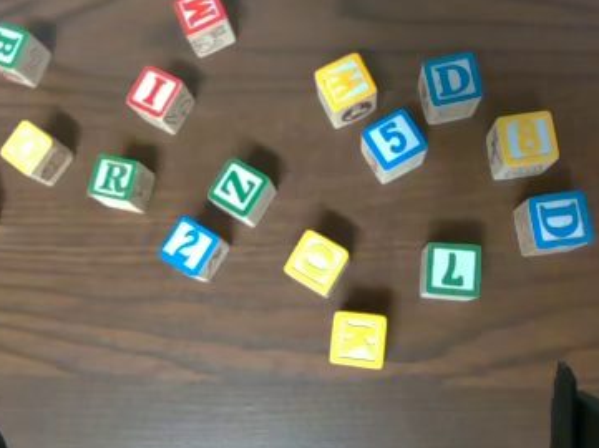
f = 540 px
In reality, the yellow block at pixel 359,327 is 2.9 centimetres wide.
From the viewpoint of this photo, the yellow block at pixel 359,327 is 31.1 centimetres away.
